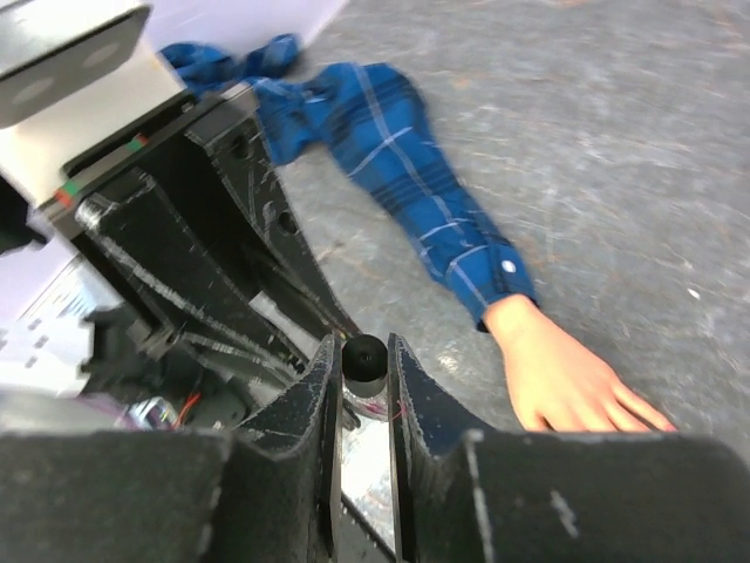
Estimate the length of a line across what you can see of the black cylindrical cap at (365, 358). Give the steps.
Actual size ≈ 2.0 cm
Edge pixels: (365, 334), (365, 397)
Size in pixels = 397 - 334 = 63 px
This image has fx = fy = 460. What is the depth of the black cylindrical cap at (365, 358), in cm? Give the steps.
Depth = focal length × actual size / size in pixels = 460 × 2.0 / 63 = 14.6 cm
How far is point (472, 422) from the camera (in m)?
0.081
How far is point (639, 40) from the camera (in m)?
0.504
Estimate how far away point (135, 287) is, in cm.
15.0
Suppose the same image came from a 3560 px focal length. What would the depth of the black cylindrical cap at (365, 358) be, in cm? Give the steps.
Depth = focal length × actual size / size in pixels = 3560 × 2.0 / 63 = 113.0 cm
